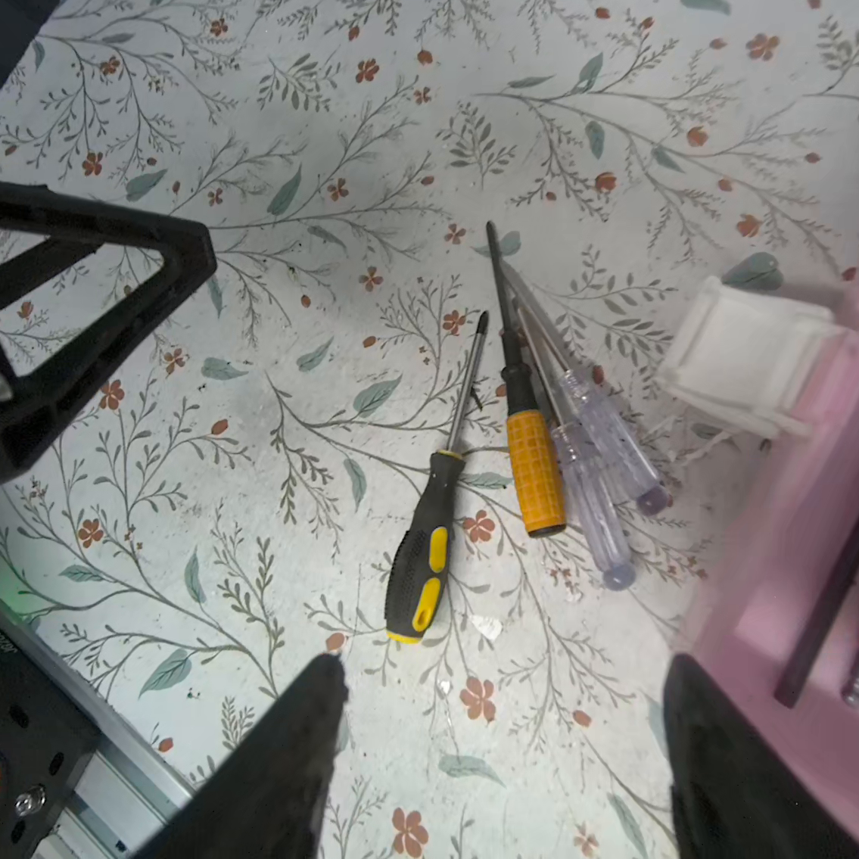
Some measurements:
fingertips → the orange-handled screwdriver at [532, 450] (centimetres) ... 14.8
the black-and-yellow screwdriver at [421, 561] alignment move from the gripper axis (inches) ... left 1.4, down 3.3
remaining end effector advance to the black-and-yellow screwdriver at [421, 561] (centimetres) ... 11.6
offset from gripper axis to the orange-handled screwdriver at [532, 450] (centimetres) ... right 1.6, down 4.3
